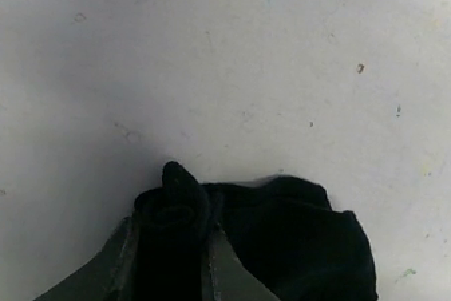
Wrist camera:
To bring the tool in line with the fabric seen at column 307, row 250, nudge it right.
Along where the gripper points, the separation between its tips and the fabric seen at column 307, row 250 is 0.6 centimeters.
